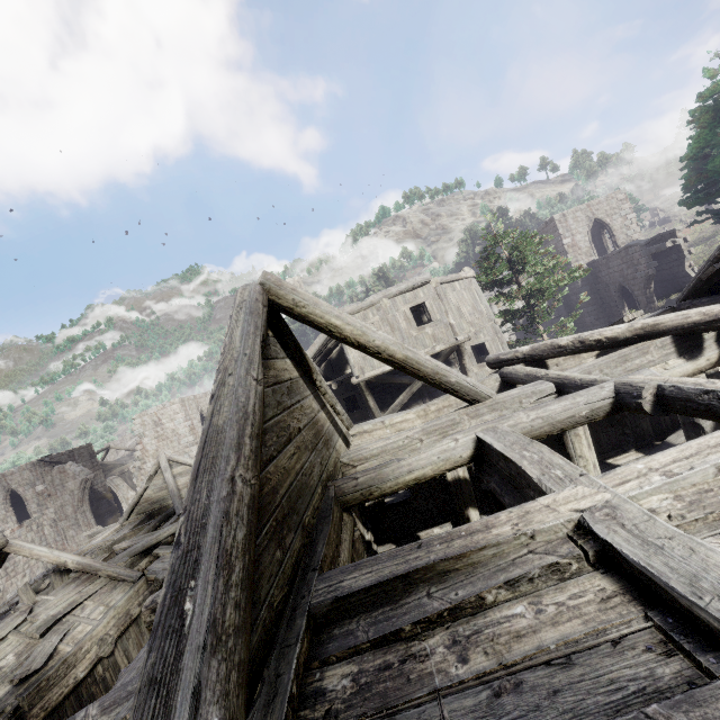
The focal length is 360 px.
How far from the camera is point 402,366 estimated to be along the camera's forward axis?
19.8 ft

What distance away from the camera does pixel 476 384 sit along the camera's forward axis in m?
6.67

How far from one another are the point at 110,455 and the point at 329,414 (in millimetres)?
83131

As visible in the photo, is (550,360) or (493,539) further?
(550,360)

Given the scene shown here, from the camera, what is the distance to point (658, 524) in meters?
2.27

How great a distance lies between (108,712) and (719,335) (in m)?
9.81

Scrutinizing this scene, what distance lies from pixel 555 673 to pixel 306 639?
1564 millimetres

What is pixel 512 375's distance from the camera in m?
8.33

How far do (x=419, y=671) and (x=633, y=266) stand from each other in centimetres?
2998

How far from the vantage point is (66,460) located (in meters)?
32.9

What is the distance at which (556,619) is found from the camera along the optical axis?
204 cm

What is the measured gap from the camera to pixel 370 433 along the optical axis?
9.10m

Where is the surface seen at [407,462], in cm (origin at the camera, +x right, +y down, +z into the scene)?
(66, 143, 499)

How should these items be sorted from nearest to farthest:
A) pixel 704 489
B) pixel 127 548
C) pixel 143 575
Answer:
pixel 704 489 < pixel 143 575 < pixel 127 548

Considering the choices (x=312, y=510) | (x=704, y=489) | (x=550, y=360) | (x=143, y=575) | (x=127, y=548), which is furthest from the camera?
(x=127, y=548)

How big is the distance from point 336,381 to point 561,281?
1185 cm

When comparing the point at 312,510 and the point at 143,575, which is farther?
the point at 143,575

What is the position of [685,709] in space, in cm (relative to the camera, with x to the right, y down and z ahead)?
(128, 137, 141)

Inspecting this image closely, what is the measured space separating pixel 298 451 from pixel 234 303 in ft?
6.68

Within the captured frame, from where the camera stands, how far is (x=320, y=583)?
2.94 meters

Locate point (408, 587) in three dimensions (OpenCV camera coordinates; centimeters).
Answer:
(36, 169, 267)

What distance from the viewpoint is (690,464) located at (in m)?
2.70

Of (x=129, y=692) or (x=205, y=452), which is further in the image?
(x=129, y=692)
